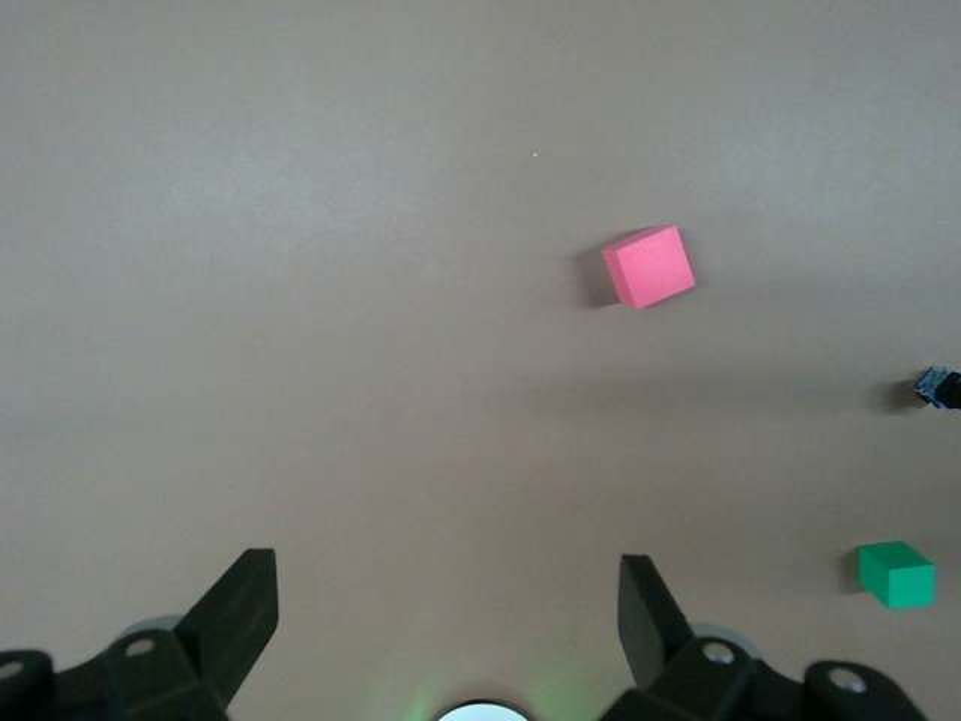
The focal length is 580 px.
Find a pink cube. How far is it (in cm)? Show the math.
Position in the image: (649, 266)
Endpoints: (637, 234), (661, 299)
Span in the image = √((661 − 637)² + (299 − 234)²) = 69 px
True span ≈ 6.4 cm
Distance = focal length × true span ÷ span in the image = 580 × 6.4 ÷ 69 = 53.8 cm
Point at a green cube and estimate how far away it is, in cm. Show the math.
Position in the image: (895, 571)
Endpoints: (897, 541), (897, 609)
Span in the image = 609 − 541 = 68 px
True span ≈ 7.4 cm
Distance = focal length × true span ÷ span in the image = 580 × 7.4 ÷ 68 = 63.1 cm
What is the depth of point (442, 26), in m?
0.544
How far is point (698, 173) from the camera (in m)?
0.577
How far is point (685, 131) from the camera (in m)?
0.568
